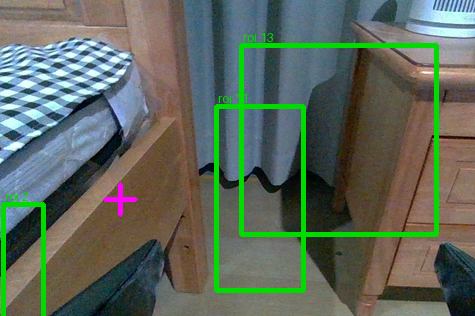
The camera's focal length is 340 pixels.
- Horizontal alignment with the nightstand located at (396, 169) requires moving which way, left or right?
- right
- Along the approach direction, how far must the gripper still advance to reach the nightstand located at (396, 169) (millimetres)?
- 329 millimetres
